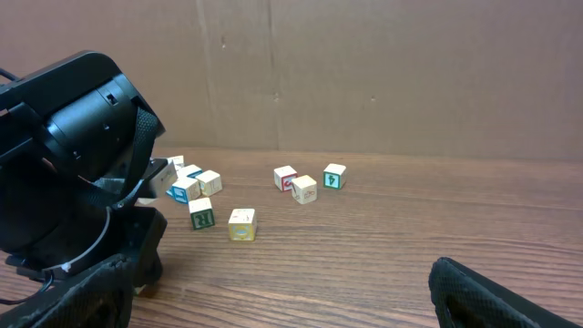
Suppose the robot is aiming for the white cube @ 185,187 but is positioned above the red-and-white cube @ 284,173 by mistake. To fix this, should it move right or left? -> left
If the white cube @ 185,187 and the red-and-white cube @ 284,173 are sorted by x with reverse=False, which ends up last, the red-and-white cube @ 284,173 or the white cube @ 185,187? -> the red-and-white cube
